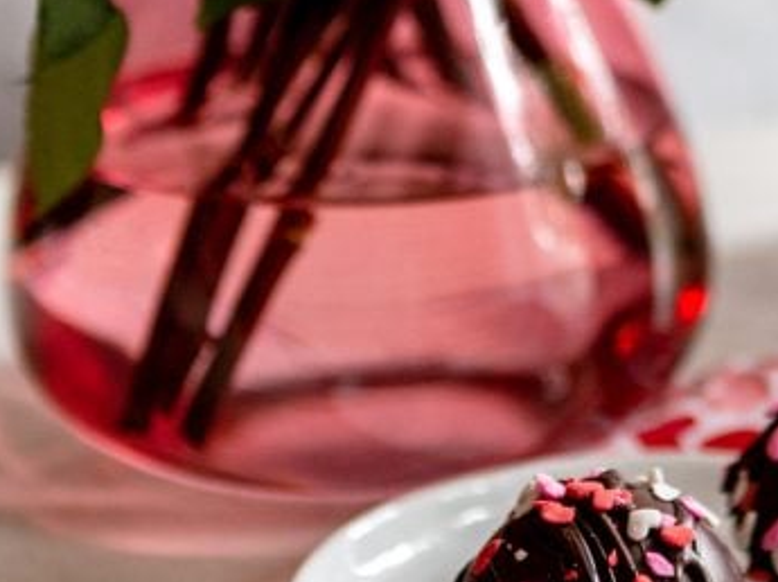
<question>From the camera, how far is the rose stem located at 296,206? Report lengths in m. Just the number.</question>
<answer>0.847</answer>
